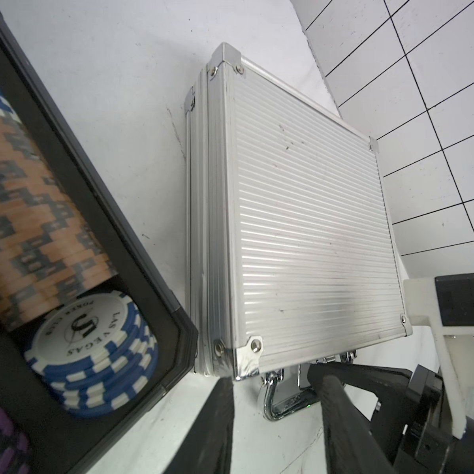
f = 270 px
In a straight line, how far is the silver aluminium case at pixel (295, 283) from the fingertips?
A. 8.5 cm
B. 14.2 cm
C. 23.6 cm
A
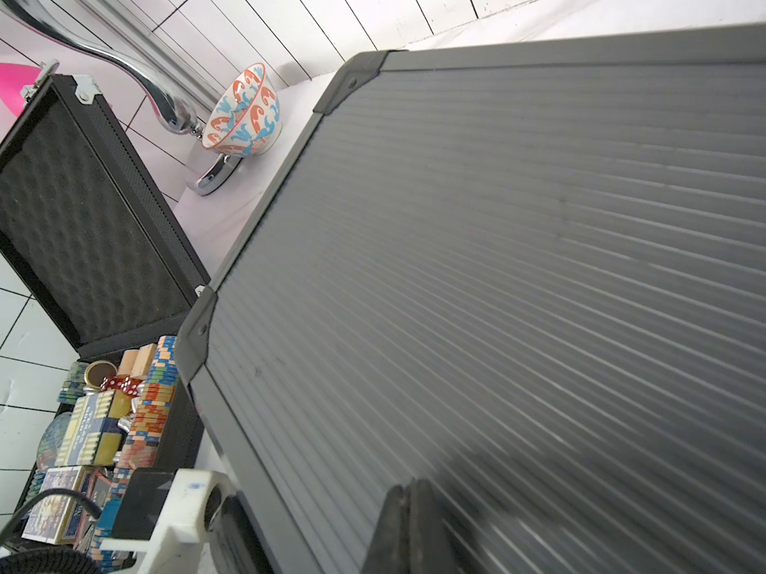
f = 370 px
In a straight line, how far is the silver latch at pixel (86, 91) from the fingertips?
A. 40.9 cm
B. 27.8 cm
A
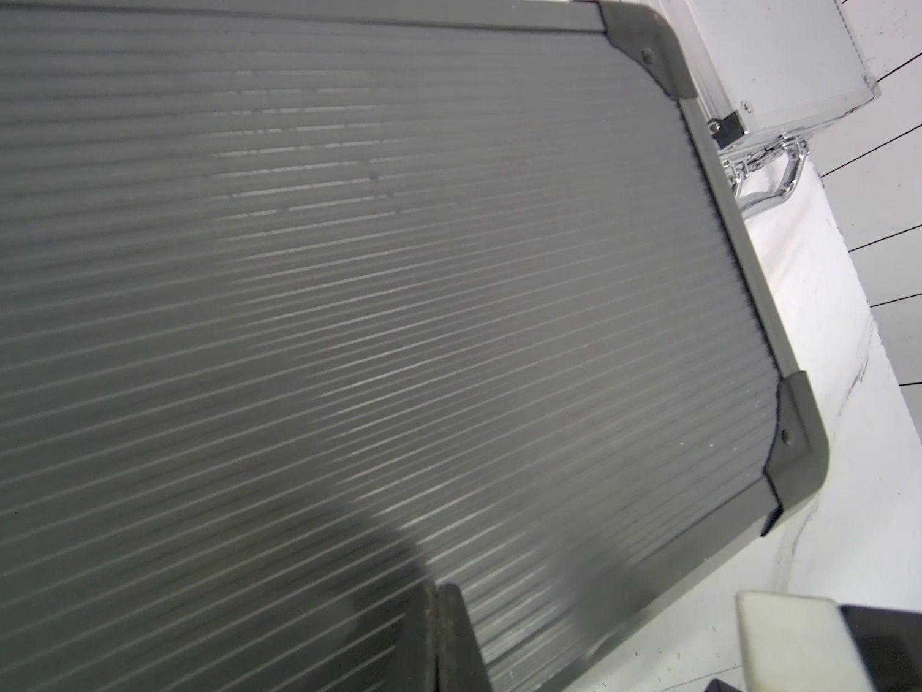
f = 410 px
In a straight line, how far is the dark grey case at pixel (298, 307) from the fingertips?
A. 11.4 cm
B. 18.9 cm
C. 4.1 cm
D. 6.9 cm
D
